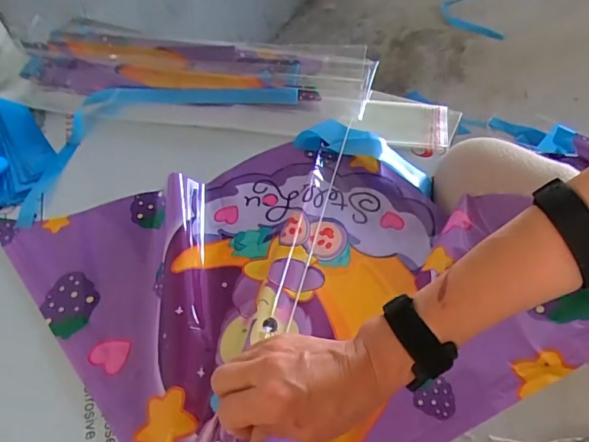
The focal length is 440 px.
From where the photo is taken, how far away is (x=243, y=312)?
480 mm

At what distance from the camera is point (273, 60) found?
71.6 cm

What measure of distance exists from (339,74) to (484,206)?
1.082ft

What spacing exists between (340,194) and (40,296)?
385mm

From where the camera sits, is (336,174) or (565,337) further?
(336,174)

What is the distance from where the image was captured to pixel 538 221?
299 millimetres

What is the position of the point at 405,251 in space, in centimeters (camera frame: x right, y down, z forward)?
(13.0, 3.6, 51.3)

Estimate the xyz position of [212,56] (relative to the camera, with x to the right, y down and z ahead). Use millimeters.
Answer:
(-137, -277, 737)

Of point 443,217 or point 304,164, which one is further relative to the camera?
point 304,164

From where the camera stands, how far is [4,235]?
1.901 ft

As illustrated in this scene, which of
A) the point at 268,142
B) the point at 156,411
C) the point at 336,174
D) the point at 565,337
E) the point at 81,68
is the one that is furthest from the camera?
the point at 81,68

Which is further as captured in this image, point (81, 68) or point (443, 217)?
point (81, 68)

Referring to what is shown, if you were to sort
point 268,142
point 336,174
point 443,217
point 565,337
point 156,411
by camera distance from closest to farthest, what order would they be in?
point 565,337
point 156,411
point 443,217
point 336,174
point 268,142

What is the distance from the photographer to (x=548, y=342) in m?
0.384

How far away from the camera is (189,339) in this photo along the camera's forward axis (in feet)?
1.492

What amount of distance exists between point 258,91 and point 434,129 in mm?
273

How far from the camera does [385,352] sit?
0.317m

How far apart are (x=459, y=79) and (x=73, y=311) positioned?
49.93 inches

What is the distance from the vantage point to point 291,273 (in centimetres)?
47.4

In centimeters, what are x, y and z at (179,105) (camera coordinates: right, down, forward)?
(-18.4, -18.6, 70.6)

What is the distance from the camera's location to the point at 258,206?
1.885 ft

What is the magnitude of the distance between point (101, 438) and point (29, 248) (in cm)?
27.5

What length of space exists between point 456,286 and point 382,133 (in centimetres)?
35.8
